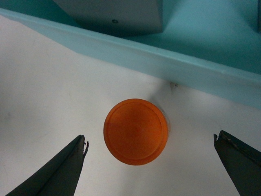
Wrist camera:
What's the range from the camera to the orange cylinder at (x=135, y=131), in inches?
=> 4.4 inches
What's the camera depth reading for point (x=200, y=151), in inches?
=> 6.8 inches
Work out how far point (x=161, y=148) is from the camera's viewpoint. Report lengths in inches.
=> 4.2 inches
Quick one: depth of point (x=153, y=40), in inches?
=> 7.7 inches
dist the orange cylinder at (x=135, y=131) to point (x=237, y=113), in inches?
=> 4.8 inches
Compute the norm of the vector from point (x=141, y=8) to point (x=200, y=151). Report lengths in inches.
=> 6.1 inches
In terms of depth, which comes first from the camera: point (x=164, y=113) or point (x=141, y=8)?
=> point (x=141, y=8)
